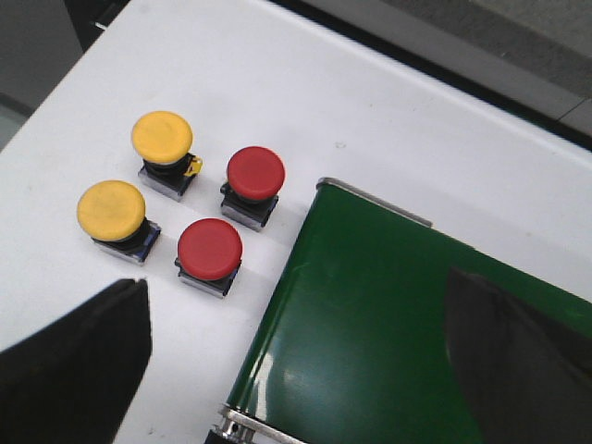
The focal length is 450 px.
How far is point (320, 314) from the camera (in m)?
0.27
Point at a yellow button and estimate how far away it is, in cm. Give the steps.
Location: (112, 207)
Opposite edges: (111, 180), (111, 240)
Apparent size = 240 - 180 = 60 px
Actual size ≈ 3.7 cm
Depth = focal length × actual size / apparent size = 450 × 3.7 / 60 = 27.8 cm
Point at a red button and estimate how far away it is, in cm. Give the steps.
Location: (210, 245)
Opposite edges: (178, 249), (241, 249)
Apparent size = 241 - 178 = 63 px
Actual size ≈ 3.7 cm
Depth = focal length × actual size / apparent size = 450 × 3.7 / 63 = 26.4 cm
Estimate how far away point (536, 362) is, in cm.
7.8
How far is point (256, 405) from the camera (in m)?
0.25
